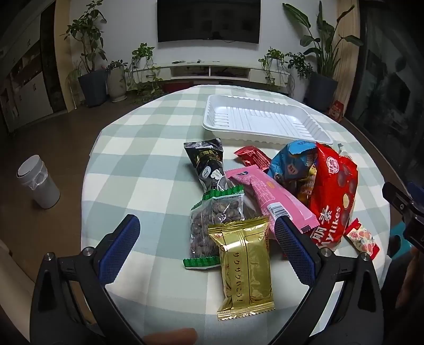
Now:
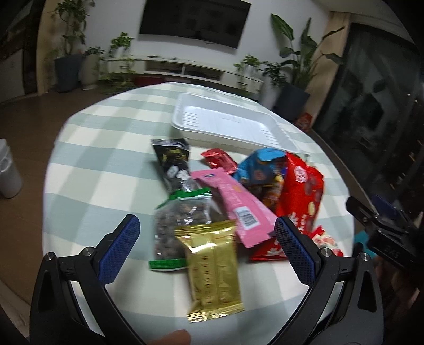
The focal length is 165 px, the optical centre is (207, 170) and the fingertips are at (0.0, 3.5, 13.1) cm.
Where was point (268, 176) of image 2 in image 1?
[300, 169]
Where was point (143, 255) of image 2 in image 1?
[179, 254]
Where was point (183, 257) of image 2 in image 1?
[217, 255]
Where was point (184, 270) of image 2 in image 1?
[218, 268]
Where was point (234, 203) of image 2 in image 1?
[267, 199]
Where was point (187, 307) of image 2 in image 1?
[218, 305]
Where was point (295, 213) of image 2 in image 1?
[329, 206]
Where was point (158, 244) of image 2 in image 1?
[193, 243]
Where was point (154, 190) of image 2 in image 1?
[190, 191]
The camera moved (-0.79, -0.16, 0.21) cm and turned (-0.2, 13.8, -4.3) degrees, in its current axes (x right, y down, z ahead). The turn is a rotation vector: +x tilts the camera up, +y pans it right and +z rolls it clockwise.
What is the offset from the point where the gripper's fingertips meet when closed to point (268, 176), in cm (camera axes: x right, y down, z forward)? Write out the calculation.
Match in image 1: (300, 169)
Lens distortion: too large to triangulate
Depth by eye: about 18.0 cm
Right of the camera: about 7.1 cm
Down from the camera: about 0.7 cm
Offset = (right, down, depth) - fingertips = (7.1, 0.7, 18.0) - (0.0, 3.5, 13.1) = (7.1, -2.8, 4.9) cm
Between the fingers? no
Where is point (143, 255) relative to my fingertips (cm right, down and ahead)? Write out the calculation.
Match in image 1: (179, 254)
Lens distortion: too large to triangulate
Depth by eye: about 14.1 cm
Right of the camera: about -6.4 cm
Down from the camera: about 8.7 cm
Offset = (right, down, depth) - fingertips = (-6.4, 8.7, 14.1) - (0.0, 3.5, 13.1) = (-6.4, 5.2, 1.0) cm
Between the fingers? no
